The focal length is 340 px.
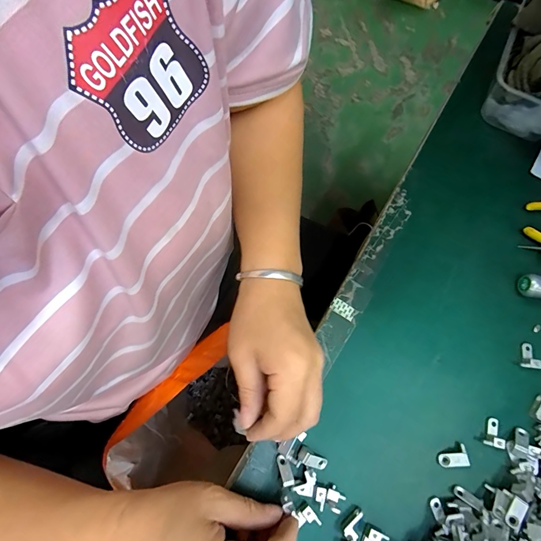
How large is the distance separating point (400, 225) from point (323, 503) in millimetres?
266

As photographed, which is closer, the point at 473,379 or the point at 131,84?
the point at 131,84

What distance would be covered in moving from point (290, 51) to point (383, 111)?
4.283 ft

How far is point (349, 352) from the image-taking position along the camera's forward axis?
1.041ft

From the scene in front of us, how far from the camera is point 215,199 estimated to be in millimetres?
240

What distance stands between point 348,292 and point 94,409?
0.268 m

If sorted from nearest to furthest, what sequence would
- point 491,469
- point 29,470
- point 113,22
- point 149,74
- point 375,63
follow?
1. point 113,22
2. point 149,74
3. point 29,470
4. point 491,469
5. point 375,63

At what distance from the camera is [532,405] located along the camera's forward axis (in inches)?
12.01

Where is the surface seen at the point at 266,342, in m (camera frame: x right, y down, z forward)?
(-0.003, 0.049, 0.230)

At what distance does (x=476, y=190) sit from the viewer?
368 mm

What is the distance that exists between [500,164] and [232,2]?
353 millimetres

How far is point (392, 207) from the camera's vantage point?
360 mm

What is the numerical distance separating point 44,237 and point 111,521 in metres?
0.191

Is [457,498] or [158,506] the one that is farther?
[457,498]

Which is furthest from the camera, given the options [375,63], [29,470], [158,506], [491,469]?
[375,63]

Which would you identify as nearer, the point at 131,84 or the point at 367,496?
the point at 131,84

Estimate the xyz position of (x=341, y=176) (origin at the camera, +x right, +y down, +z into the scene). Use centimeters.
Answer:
(25.8, -34.2, 123.0)

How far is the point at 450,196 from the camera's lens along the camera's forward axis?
0.367 meters

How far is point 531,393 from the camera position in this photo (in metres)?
0.310

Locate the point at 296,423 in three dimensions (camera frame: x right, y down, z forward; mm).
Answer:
(18, 110, 241)

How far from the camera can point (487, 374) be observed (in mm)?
314

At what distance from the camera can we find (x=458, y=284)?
0.338 metres

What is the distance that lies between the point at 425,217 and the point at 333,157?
3.217 feet
